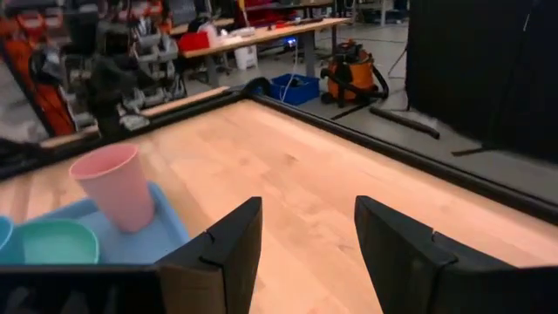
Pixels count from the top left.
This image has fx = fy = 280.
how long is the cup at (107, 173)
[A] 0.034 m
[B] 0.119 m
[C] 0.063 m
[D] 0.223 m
B
